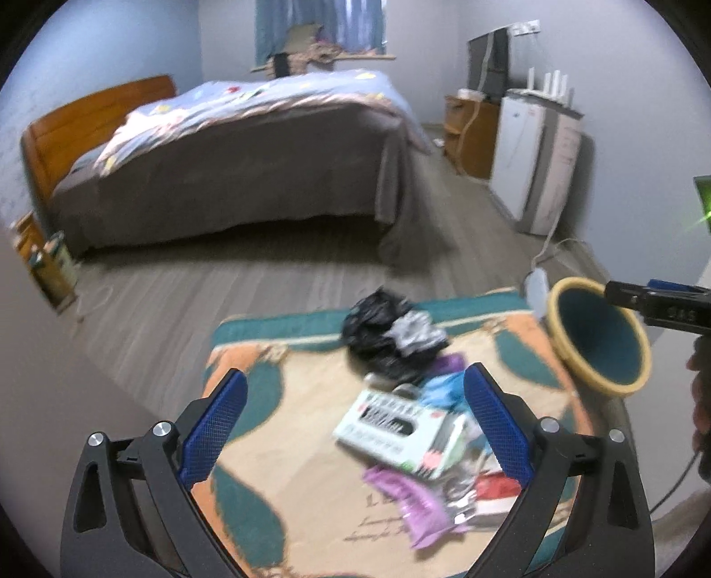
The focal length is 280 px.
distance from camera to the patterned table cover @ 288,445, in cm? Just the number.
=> 27.3
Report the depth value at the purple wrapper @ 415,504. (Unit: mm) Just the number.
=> 198
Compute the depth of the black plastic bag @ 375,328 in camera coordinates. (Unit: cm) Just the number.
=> 35.4
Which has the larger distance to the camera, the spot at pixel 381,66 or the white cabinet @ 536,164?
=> spot at pixel 381,66
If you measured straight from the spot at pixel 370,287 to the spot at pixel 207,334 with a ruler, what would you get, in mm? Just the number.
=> 487
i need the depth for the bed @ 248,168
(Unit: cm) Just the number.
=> 75.3
